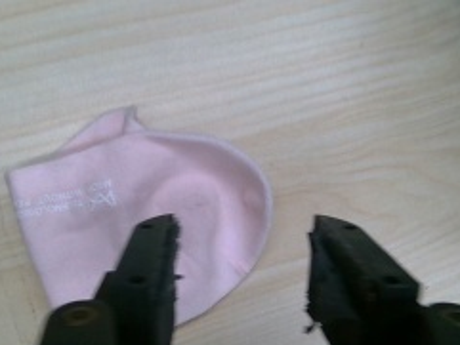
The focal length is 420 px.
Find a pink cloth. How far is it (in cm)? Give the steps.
Location: (130, 174)
Endpoints: (39, 271), (252, 164)
Size in the image = √((252 - 39)² + (271 - 164)²) = 238 px
Actual size ≈ 9.9 cm
Depth = focal length × actual size / size in the image = 420 × 9.9 / 238 = 17.5 cm
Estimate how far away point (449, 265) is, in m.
0.193
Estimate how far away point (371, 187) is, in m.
0.192
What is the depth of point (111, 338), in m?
0.065
